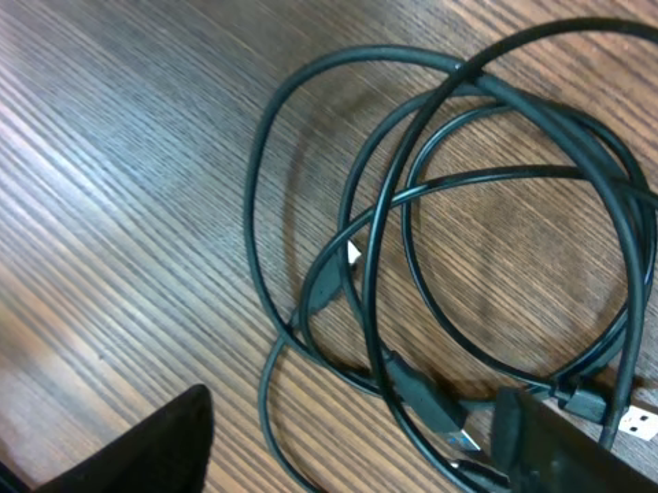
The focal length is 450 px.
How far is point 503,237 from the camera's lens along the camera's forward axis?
0.146 meters

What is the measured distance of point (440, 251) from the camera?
0.155m

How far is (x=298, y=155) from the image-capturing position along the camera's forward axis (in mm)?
164

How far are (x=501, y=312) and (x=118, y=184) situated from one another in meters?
0.165

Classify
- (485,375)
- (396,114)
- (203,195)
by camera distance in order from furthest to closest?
(203,195)
(485,375)
(396,114)

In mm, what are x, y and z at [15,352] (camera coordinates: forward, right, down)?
(257, -173, 59)

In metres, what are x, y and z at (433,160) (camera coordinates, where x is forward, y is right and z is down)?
(0.147, 0.035, -0.029)

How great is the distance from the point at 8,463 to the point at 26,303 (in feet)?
0.413

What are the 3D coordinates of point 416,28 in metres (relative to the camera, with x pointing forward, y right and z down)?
(0.138, 0.028, -0.069)

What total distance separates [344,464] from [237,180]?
0.431ft

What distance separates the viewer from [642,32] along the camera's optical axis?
11.4 centimetres

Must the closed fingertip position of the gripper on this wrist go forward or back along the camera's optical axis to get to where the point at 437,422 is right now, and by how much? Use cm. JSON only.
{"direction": "forward", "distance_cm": 6.4}

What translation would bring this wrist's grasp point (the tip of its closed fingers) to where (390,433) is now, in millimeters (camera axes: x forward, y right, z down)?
(89, 19, 43)

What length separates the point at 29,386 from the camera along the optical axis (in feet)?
0.860

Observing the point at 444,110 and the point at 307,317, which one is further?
the point at 307,317

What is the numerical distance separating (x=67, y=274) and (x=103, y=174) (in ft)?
0.195

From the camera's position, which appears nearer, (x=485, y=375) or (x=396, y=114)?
(x=396, y=114)

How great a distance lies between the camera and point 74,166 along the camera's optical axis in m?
0.204

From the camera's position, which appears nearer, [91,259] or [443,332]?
[443,332]

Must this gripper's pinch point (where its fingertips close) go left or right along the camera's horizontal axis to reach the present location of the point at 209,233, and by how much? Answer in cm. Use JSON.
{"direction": "left", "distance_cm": 5.6}

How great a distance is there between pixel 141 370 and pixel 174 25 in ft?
0.519

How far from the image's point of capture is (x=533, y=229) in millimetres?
141

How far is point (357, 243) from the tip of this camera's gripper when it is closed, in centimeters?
7.8

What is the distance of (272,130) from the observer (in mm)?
165

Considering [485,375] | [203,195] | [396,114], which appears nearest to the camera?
[396,114]

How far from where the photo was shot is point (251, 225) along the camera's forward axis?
0.556 feet

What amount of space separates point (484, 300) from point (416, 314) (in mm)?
26
